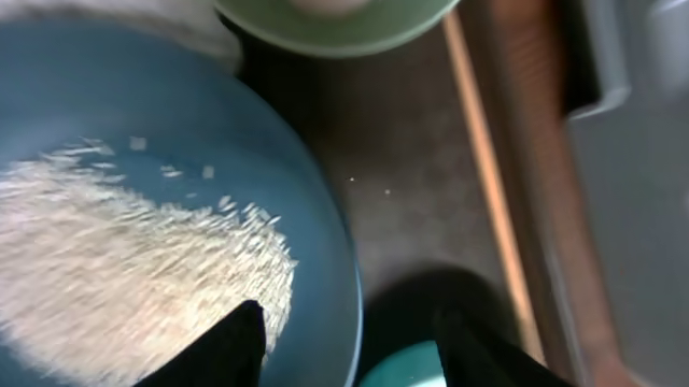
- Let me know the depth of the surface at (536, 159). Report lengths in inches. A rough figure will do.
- The depth is 7 in.
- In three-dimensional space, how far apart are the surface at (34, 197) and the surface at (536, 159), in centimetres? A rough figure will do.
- Looks like 24 cm.
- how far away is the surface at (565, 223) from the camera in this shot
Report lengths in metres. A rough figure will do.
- I'd say 0.19 m.
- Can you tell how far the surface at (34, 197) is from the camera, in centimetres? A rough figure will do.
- Roughly 16 cm.
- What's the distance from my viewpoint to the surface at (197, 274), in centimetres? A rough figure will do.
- Its depth is about 17 cm.
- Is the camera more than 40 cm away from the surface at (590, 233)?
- No.
